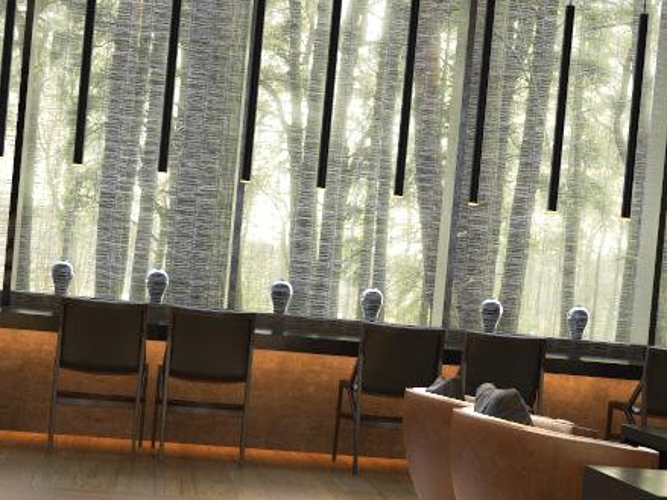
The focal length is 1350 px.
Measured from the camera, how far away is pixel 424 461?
17.1 ft

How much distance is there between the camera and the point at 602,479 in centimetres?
377

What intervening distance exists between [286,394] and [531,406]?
145 cm

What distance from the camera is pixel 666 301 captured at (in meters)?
9.64

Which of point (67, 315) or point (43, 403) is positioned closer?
point (67, 315)

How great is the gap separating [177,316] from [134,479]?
111 cm

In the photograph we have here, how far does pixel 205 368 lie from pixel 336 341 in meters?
0.87

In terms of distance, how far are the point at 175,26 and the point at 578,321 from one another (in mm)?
3619

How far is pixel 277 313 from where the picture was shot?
30.4 feet

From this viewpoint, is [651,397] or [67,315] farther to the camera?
[651,397]

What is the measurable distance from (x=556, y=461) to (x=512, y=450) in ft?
0.48

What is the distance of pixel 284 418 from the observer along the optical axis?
7.98 metres

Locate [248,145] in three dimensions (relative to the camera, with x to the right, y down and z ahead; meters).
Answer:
(-0.51, -0.62, 8.00)

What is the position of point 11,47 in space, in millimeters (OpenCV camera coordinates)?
(-1866, -1165, 7830)

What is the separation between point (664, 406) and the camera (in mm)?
7544

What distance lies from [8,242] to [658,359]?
4288 mm

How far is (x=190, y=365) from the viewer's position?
23.6 feet

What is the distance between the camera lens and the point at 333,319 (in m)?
9.31

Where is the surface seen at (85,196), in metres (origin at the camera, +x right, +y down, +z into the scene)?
(-4.02, -0.85, 21.84)

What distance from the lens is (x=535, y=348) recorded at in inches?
292

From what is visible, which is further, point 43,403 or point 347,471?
point 43,403
